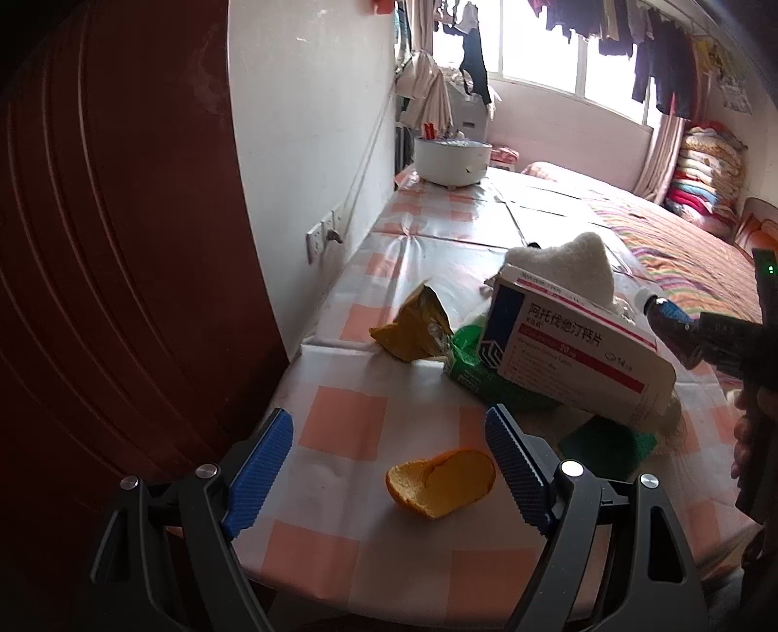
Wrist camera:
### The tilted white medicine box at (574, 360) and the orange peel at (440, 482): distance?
4.6 inches

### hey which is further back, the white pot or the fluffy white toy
the white pot

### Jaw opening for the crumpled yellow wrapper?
2.3 inches

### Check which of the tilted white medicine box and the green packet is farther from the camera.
the green packet

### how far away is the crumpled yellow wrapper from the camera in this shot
9.3 inches

